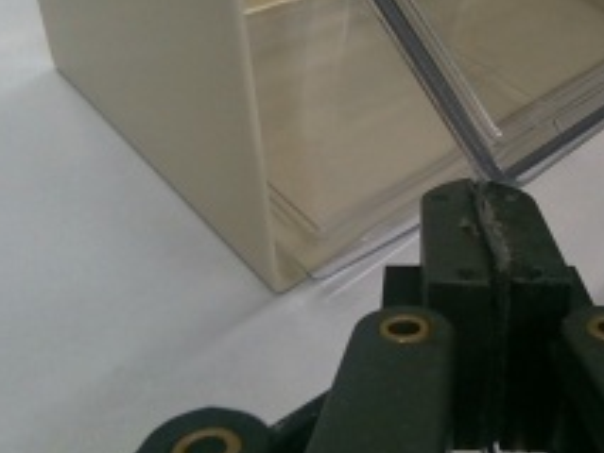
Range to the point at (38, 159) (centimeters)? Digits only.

20.2

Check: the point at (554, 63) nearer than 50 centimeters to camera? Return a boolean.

True

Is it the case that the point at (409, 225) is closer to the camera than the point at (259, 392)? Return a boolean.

False

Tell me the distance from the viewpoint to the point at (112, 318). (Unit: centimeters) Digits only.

16.7

